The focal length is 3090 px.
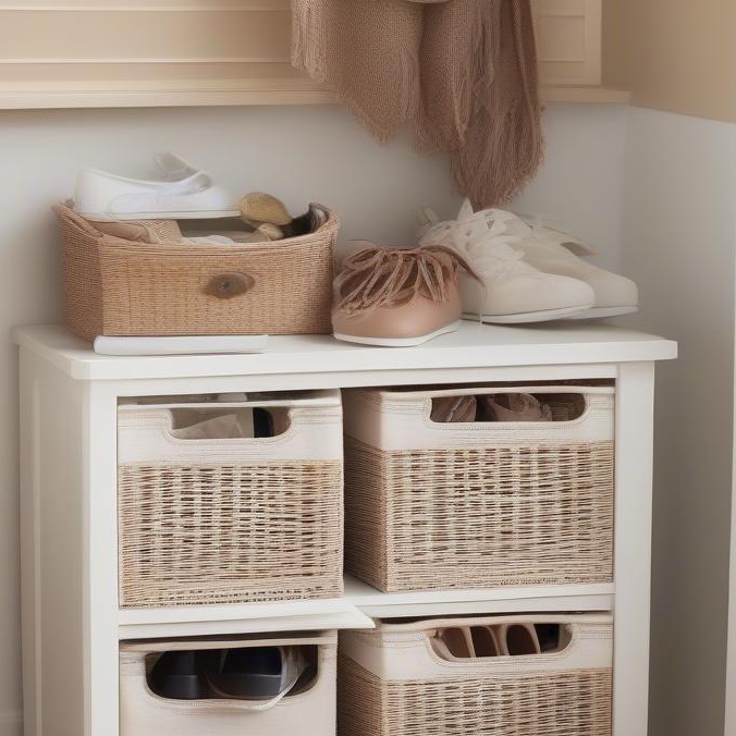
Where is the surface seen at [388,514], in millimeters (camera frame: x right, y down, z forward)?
(25, 182, 3840)

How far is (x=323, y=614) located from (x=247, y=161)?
90 centimetres

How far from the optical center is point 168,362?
3677mm

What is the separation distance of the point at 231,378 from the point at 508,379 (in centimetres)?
37

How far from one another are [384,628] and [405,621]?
118 millimetres

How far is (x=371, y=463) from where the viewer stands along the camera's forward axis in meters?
3.90

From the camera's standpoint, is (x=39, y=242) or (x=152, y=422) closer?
(x=152, y=422)

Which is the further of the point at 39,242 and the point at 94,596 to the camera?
the point at 39,242

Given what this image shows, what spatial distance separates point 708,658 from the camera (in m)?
4.31

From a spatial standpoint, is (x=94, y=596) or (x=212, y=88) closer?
(x=94, y=596)

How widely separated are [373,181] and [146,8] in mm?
472

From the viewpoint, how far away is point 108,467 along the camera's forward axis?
3644 millimetres

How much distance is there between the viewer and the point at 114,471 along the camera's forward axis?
3.65 m

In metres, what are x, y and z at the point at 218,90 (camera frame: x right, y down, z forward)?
(-0.21, -0.39, 4.32)

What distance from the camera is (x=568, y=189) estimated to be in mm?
4668

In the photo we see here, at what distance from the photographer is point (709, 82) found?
419cm

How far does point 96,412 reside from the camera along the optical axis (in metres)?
3.63

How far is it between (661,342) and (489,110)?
0.64 meters

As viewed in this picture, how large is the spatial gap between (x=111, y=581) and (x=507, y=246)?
83 centimetres

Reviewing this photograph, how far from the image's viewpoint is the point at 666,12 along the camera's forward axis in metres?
4.39

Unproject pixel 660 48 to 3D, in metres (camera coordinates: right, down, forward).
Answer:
(0.42, -0.46, 4.43)
